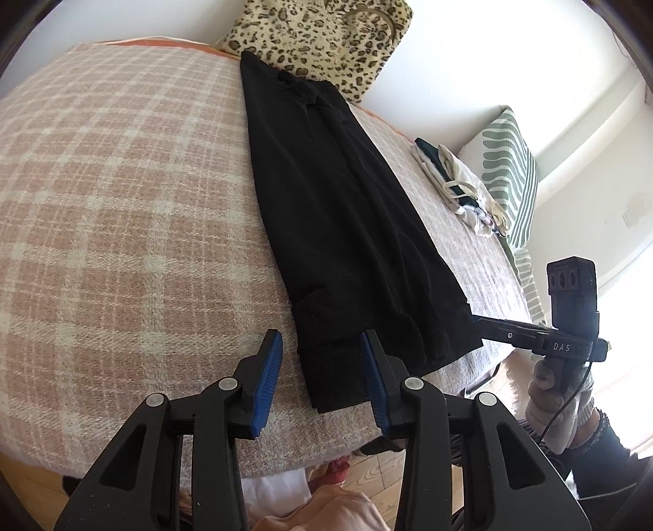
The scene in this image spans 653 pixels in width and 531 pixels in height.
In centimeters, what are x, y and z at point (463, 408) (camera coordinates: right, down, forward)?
(4.6, 4.5, 6.4)

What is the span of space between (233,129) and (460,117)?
0.885 m

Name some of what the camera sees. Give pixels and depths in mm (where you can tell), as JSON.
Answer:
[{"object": "white wall", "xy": [469, 61]}, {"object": "pink-and-cream checked blanket", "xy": [122, 184], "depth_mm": 115}, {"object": "green-striped pillow", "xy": [509, 172], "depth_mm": 685}, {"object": "leopard-print cushion", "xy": [322, 36]}]

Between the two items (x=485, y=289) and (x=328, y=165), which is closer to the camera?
(x=328, y=165)

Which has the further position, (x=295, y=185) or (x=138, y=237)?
(x=295, y=185)

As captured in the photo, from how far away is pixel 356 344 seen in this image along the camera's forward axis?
0.135 meters

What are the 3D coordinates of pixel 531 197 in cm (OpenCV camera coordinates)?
(105.1, -37.1, 89.1)

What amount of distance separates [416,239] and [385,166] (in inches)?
5.25

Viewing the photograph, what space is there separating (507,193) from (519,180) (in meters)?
0.212

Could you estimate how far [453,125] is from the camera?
723 mm

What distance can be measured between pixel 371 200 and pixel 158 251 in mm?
197

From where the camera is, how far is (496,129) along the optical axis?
678 mm

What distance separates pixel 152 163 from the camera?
0.135 meters

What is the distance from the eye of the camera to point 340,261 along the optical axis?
170mm

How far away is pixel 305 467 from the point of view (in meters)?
0.102

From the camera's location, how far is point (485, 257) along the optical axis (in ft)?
1.489

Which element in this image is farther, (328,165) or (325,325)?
(328,165)

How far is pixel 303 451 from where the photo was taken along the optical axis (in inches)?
4.02
